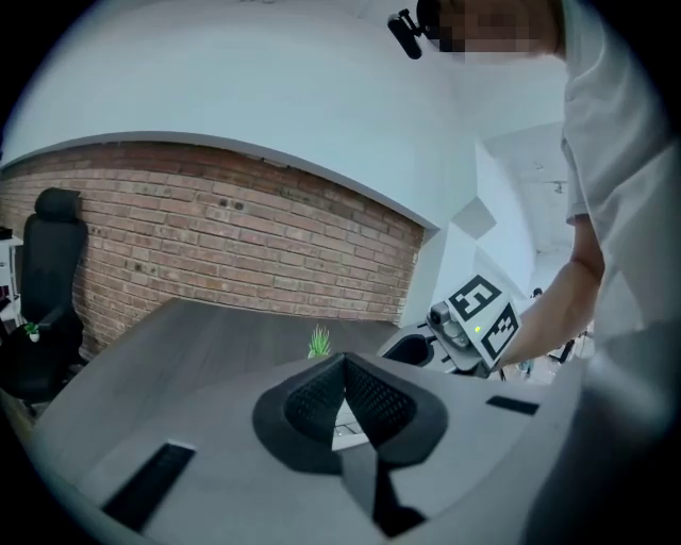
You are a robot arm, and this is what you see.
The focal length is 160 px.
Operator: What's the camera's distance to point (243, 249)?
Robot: 633 millimetres
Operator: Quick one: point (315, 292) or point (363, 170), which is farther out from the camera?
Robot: point (315, 292)
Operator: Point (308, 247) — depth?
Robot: 743 millimetres
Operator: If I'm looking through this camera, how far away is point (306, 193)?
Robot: 694 millimetres
